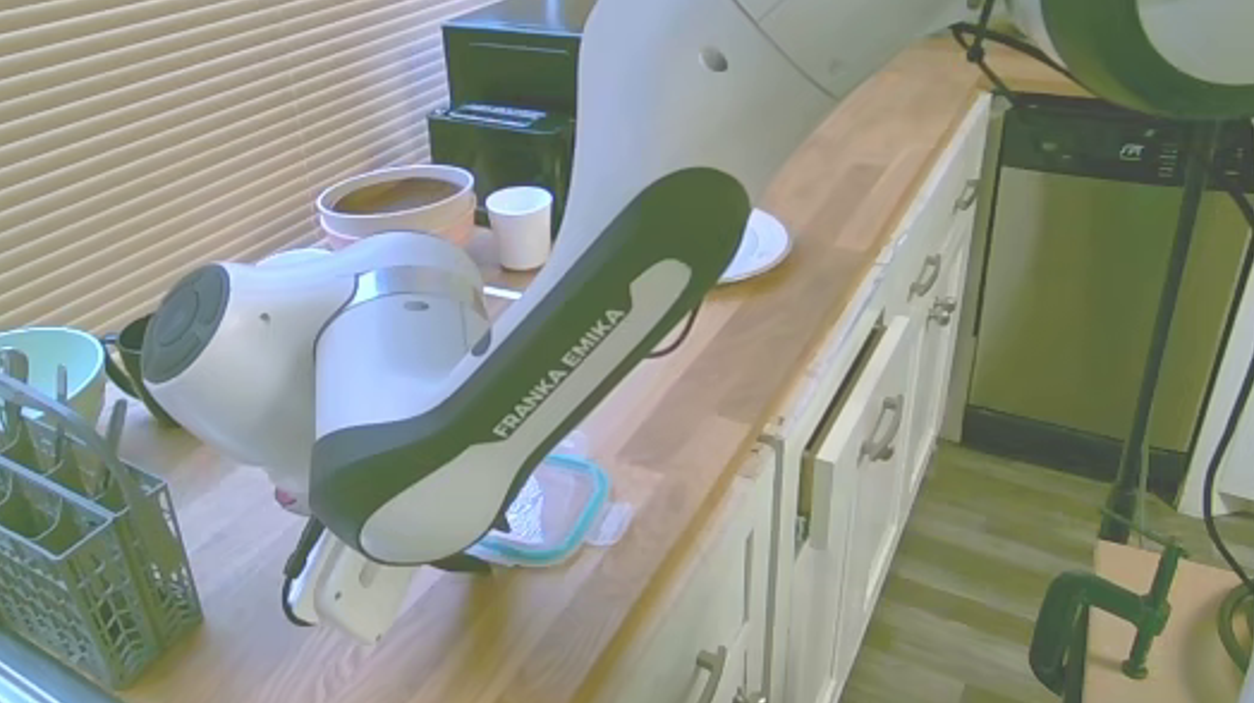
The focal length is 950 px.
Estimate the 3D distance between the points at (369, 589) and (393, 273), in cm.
23.6
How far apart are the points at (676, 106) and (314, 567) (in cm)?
38.1
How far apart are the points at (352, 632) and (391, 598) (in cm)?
3.4
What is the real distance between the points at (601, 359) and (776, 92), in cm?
13.2
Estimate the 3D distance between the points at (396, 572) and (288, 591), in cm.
7.7
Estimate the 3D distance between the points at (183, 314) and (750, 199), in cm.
29.4
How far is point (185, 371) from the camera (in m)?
0.465
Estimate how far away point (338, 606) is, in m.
0.582
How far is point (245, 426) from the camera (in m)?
0.492
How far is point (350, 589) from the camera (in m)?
0.590
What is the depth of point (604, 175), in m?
0.380
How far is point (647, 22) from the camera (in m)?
0.374
